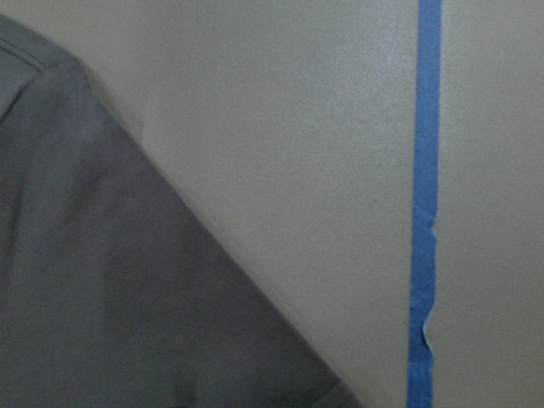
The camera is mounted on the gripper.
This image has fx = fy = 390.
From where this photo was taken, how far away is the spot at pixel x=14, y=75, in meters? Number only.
0.194
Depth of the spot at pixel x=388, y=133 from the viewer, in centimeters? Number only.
17.3
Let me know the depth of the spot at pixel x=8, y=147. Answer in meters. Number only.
0.188
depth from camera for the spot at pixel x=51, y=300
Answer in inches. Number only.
6.9
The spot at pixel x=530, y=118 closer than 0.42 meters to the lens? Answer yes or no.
yes
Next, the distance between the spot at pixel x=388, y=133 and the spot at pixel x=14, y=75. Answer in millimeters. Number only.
183
